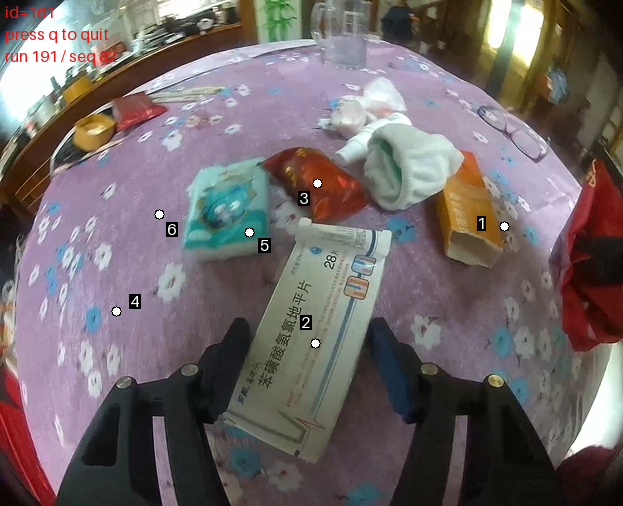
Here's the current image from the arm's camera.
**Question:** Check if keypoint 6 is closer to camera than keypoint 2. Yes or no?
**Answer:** No.

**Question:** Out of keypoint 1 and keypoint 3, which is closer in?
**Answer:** Keypoint 3.

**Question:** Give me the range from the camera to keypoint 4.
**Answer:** ~13cm.

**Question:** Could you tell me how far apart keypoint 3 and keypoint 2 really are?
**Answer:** ~9cm.

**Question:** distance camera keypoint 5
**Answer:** ~13cm.

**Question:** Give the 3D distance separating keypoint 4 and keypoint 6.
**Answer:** ~9cm.

